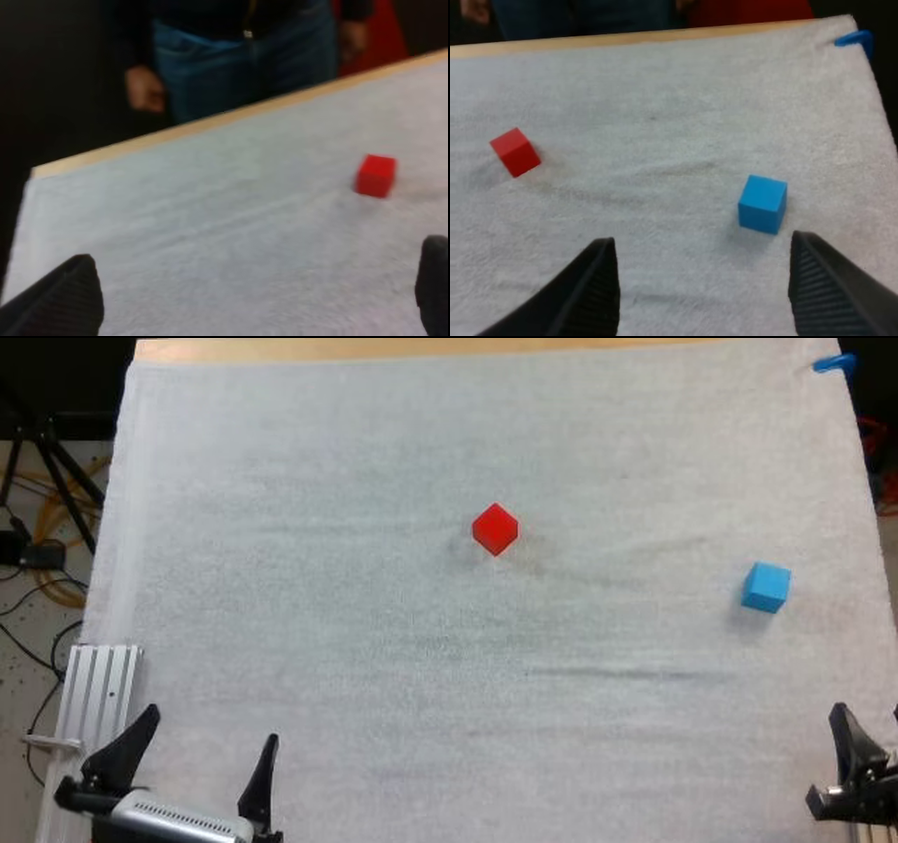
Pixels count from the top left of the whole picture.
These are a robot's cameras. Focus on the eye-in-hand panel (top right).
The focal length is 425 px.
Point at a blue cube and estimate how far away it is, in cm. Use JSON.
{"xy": [761, 202], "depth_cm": 42.0}
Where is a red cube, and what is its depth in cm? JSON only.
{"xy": [514, 150], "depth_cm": 53.0}
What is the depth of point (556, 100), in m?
0.65
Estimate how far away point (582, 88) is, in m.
0.66
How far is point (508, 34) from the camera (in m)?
0.86
